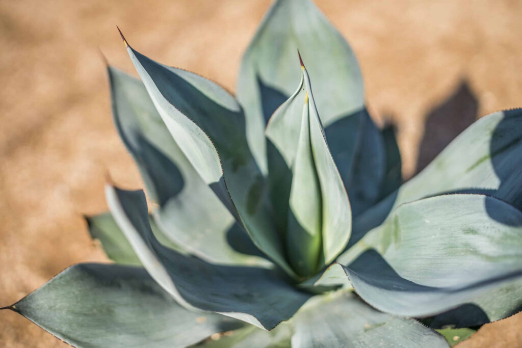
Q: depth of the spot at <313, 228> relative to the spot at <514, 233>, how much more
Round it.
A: 12 centimeters
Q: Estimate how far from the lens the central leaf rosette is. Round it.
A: 54 centimeters
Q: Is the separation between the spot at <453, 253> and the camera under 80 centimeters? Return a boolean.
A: true
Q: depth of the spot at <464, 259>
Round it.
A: 47 centimeters
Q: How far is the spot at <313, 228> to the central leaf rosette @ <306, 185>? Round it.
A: 5 centimeters
